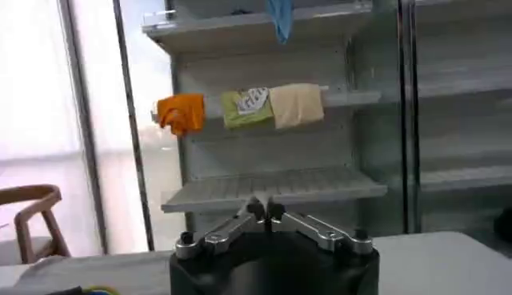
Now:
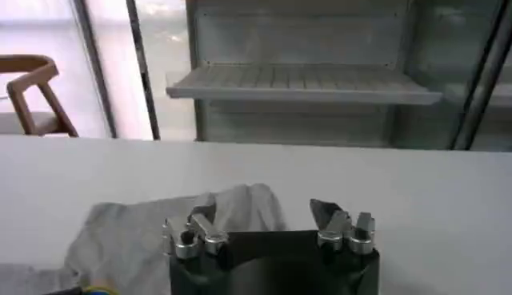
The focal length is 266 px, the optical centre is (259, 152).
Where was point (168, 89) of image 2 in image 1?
[163, 206]
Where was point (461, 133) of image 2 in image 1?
[408, 218]
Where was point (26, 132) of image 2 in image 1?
[23, 259]
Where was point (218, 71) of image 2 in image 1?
[205, 185]
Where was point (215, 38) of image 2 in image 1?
[202, 158]
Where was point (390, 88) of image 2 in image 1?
[346, 186]
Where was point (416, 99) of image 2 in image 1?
[369, 192]
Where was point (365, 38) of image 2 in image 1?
[323, 147]
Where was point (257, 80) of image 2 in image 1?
[238, 190]
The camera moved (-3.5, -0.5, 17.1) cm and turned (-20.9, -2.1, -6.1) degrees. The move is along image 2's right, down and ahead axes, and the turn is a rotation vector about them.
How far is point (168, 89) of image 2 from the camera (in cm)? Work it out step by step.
Match in image 1: (163, 206)
Lens distortion: small
With the camera's turn undone = (163, 206) rotated by (20.9, 2.1, 6.1) degrees = (174, 98)
Parallax in y = 98 - 89 = 9 px, too small to triangulate
Depth ≈ 91.0 cm
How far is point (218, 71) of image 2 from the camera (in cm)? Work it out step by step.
Match in image 1: (205, 185)
Lens distortion: small
With the camera's turn undone = (205, 185) rotated by (20.9, 2.1, 6.1) degrees = (216, 81)
Parallax in y = 81 - 71 = 10 px
Pixels from centre = 81 - 152 = -71 px
Depth = (focal length * move down - pixels from centre * move ahead) / parallax = (266 * (-0.5) - (-71) * 17.1) / 10 = (-133 - (-1214.1)) / 10 = 1081.1 / 10 = 108.1 cm
